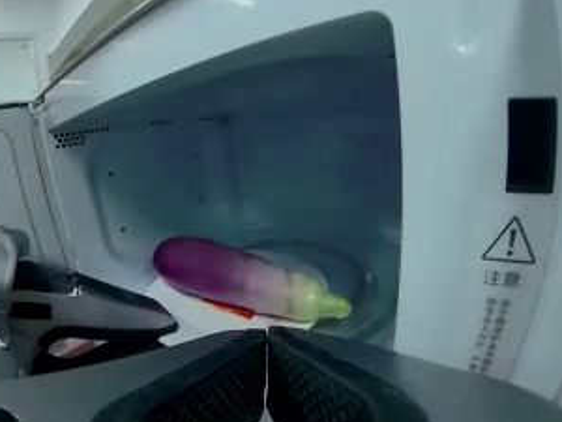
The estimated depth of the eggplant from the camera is 0.212 m.
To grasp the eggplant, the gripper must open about 0.042 m.
